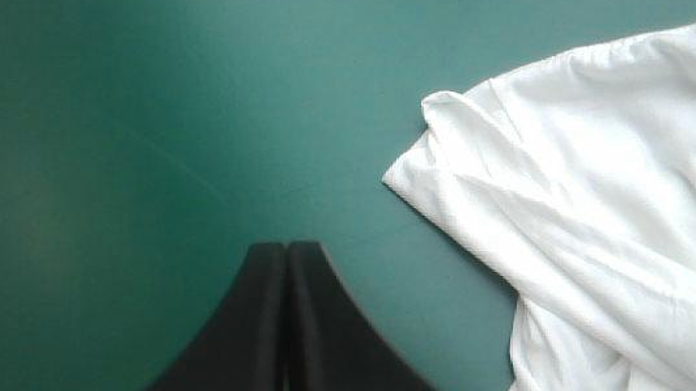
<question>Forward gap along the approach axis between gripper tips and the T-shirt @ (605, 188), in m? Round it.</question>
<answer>Still 0.21m.</answer>
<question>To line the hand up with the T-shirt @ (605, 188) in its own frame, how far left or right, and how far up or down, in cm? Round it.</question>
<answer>You'd move 17cm right and 9cm down.</answer>
